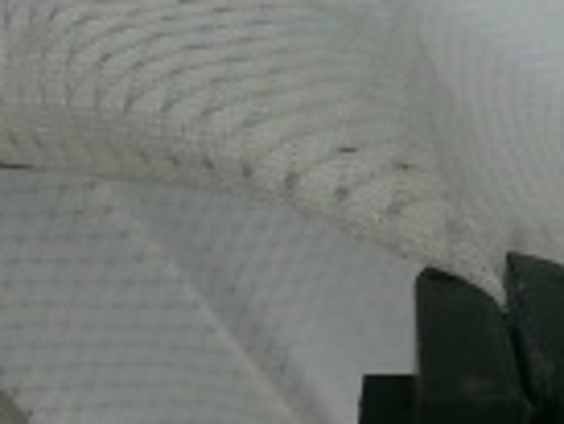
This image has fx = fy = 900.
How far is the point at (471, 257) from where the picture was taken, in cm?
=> 10.6 centimetres
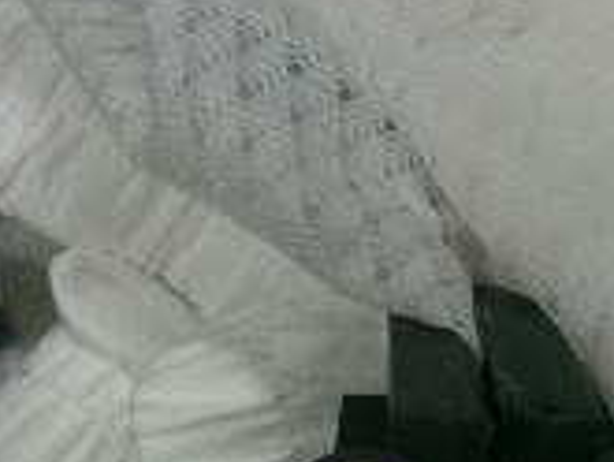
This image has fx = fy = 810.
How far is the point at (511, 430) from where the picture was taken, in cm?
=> 7.7 centimetres
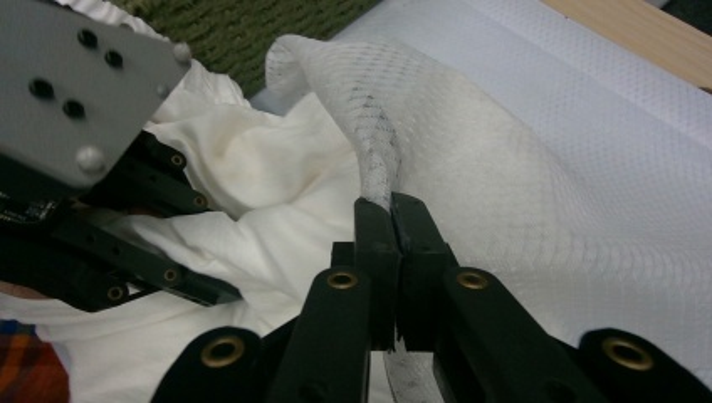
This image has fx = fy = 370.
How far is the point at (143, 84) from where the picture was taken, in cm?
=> 11.0 centimetres
